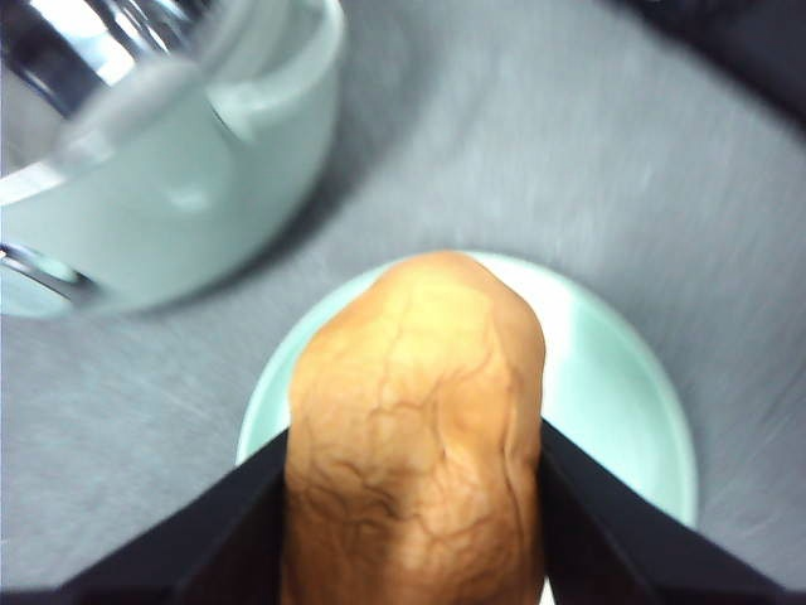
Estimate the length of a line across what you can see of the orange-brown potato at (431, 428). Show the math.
Physical size ≈ 4.4 cm
Edge pixels: (291, 428), (537, 429)
Apparent size = √((537 − 291)² + (429 − 428)²) = 246 px
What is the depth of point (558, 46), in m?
0.350
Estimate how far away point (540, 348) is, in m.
0.107
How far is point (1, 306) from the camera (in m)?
0.263
